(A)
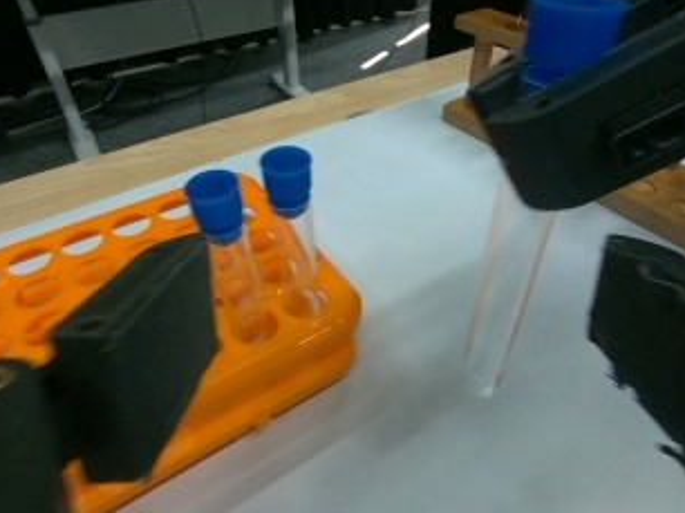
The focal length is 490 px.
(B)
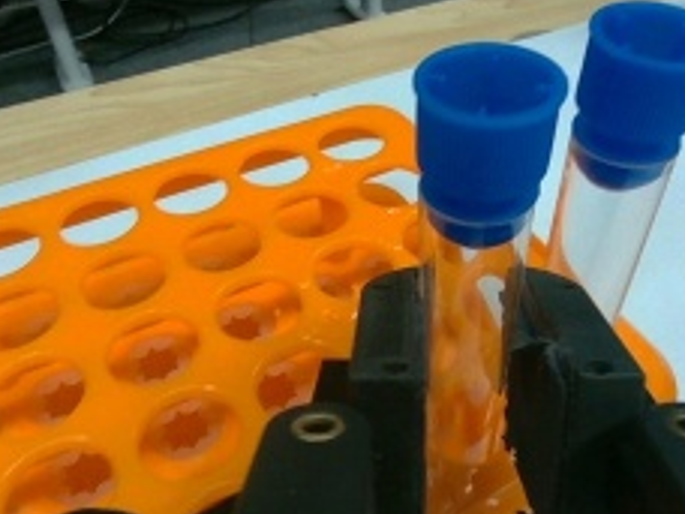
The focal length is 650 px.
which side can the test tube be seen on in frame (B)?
right
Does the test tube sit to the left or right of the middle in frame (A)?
left
